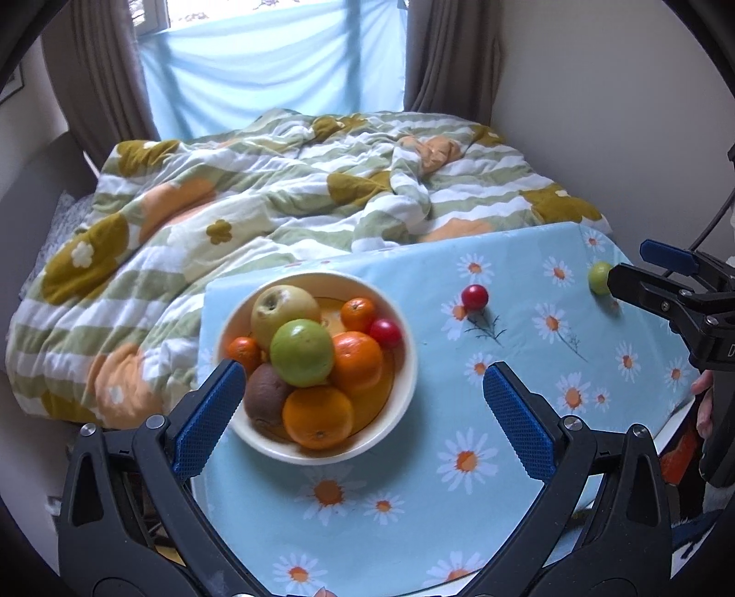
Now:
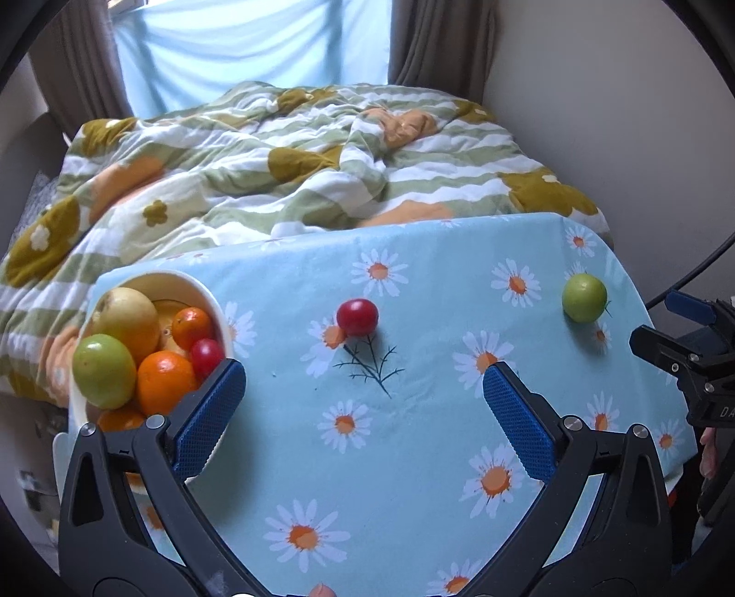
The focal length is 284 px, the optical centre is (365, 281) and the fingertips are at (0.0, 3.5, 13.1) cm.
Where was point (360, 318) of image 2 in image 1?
[477, 297]
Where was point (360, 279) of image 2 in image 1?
[465, 274]
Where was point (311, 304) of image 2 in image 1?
[438, 292]
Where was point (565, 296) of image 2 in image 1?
[590, 278]
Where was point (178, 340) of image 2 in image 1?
[350, 323]
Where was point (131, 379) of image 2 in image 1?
[333, 354]
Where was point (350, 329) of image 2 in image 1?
[472, 305]
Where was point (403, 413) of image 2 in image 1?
[513, 356]
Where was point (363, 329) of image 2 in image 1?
[480, 305]
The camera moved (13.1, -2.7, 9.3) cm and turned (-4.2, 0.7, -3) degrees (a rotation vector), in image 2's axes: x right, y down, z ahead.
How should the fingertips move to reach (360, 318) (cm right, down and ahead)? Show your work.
In image 1: (477, 297)
Lens distortion: too large to triangulate
Depth ≈ 21.7 cm
Right of the camera = (x - centre x) × depth / focal length = (360 - 365) × 21.7 / 284 = -0.4 cm
Down from the camera = (y - centre y) × depth / focal length = (318 - 281) × 21.7 / 284 = 2.8 cm
From the fingertips = (right, down, depth) - fingertips = (-0.4, 2.8, 21.7) - (0.0, 3.5, 13.1) = (-0.4, -0.7, 8.6) cm
If I closed now, would that point be between the fingertips? no
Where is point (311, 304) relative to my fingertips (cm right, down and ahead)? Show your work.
In image 1: (438, 292)
Lens distortion: small
Corrected for the turn = (438, 292) rotated by (4.2, -0.7, 3) degrees = (434, 275)
Shift in x = 434 - 311 = 123 px
Pixels from centre = 434 - 365 = 69 px
Depth = (focal length × move right - pixels from centre × move ahead) / shift = (284 × 13.1 - 69 × 9.3) / 123 = (3720.4 - 641.7) / 123 = 3078.7 / 123 = 25.0 cm
Right of the camera = (x - centre x) × depth / focal length = (311 - 365) × 25.0 / 284 = -4.8 cm
Down from the camera = (y - centre y) × depth / focal length = (304 - 281) × 25.0 / 284 = 2.0 cm
From the fingertips = (right, down, depth) - fingertips = (-4.8, 2.0, 25.0) - (0.0, 3.5, 13.1) = (-4.8, -1.5, 11.9) cm
If I closed now, would that point be between the fingertips? no
